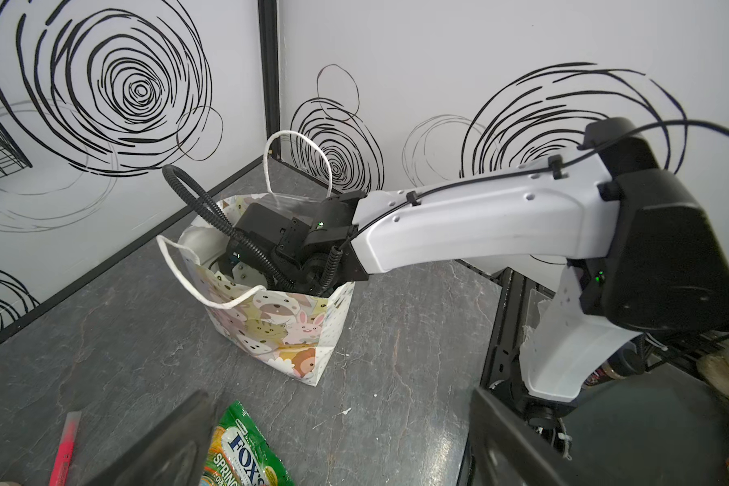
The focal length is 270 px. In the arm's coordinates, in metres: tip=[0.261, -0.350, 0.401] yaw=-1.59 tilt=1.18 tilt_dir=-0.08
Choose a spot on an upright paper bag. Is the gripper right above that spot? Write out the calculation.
Upright paper bag: at (284, 328)
Going straight down, the gripper lands at: (303, 470)
Offset right in the picture ~ -0.039 m
Offset up in the picture ~ 0.115 m
Picture right, in the arm's axes = (cos(yaw), sin(yaw)) = (cos(-1.59), sin(-1.59)) = (-0.019, -1.000)
Picture up, in the arm's axes = (-sin(yaw), cos(yaw)) = (1.000, -0.019)
Move = offset right * picture right + offset up * picture up = -0.039 * (-0.019, -1.000) + 0.115 * (1.000, -0.019) = (0.116, 0.037) m
Target = tip + move = (0.261, -0.350) + (0.116, 0.037) = (0.377, -0.313) m
Distance to move = sqrt(0.116**2 + 0.037**2) = 0.122 m
Lined up (within 0.02 m)? 0.122 >= 0.02, so no
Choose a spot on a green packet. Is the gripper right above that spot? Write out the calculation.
Green packet: at (245, 446)
Going straight down, the gripper lands at: (303, 470)
Offset right in the picture ~ -0.082 m
Offset up in the picture ~ 0.022 m
Picture right, in the arm's axes = (cos(yaw), sin(yaw)) = (cos(-1.59), sin(-1.59)) = (-0.019, -1.000)
Picture up, in the arm's axes = (-sin(yaw), cos(yaw)) = (1.000, -0.019)
Move = offset right * picture right + offset up * picture up = -0.082 * (-0.019, -1.000) + 0.022 * (1.000, -0.019) = (0.024, 0.082) m
Target = tip + move = (0.261, -0.350) + (0.024, 0.082) = (0.285, -0.268) m
Distance to move = sqrt(0.024**2 + 0.082**2) = 0.085 m
Lined up (within 0.02 m)? 0.085 >= 0.02, so no
